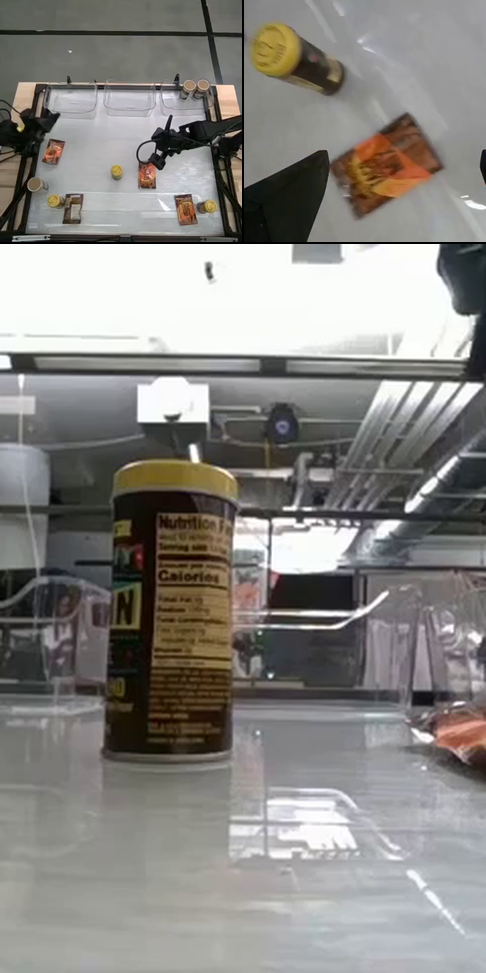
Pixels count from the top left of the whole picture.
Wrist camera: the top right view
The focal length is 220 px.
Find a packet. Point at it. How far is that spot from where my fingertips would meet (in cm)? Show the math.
Where the fingertips would meet: at (408, 158), depth ~ 10.9 cm
Packet: at (386, 164), depth ~ 25.7 cm
Ahead = object depth - fingertip depth = 25.7 - 10.9 = 14.8 cm
Right of the fingertips ~ -1.2 cm
Down from the fingertips ~ 3.2 cm
Total distance = sqrt(ahead**2 + right**2 + down**2) = sqrt(14.8**2 + (-1.2)**2 + 3.2**2) = 15.2 cm
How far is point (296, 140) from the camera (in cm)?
30.7
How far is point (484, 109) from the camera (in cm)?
24.4
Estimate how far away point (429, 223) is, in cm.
24.9
